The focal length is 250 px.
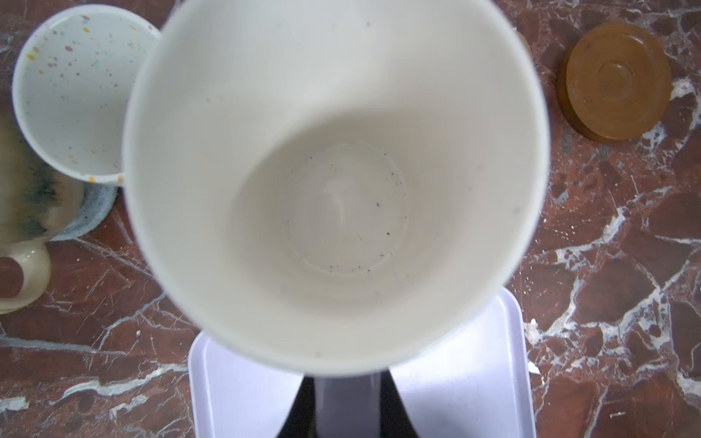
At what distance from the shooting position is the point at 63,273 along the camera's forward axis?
0.749 feet

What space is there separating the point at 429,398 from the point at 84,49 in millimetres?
361

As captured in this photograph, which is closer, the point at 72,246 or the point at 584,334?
the point at 72,246

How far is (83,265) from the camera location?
0.752 feet

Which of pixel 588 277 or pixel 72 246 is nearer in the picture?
pixel 72 246

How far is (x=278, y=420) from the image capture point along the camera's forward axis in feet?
0.760

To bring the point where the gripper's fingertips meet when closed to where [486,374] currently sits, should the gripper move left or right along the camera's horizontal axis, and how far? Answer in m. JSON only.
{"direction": "right", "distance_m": 0.135}

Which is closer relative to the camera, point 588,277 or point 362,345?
point 362,345

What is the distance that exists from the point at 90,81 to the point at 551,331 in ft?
1.405

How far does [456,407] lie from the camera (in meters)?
0.239

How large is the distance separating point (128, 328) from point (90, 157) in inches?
6.25

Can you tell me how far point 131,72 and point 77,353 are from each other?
0.241m

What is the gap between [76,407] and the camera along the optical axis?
227 millimetres

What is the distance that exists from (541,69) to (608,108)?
0.073 meters

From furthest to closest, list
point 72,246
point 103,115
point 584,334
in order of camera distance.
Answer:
point 584,334 → point 72,246 → point 103,115

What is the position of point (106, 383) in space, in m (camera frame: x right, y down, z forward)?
(-0.227, 0.144, 0.229)

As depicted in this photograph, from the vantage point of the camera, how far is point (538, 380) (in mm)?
247

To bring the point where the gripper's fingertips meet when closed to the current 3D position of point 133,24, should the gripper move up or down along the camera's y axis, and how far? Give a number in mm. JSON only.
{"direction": "up", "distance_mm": 152}

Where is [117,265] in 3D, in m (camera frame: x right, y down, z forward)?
(-0.218, 0.042, 0.231)

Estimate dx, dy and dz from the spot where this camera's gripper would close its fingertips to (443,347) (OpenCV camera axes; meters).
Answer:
(0.092, 0.066, 0.145)

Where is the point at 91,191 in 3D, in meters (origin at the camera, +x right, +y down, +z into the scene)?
(-0.235, -0.023, 0.224)

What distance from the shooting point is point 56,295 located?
228 mm

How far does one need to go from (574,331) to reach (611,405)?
8.0 cm

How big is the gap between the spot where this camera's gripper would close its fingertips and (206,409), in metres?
0.219

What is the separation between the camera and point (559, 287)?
250 mm

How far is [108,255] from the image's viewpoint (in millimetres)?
230

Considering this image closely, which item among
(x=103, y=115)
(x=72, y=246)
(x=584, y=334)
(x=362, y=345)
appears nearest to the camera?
(x=362, y=345)
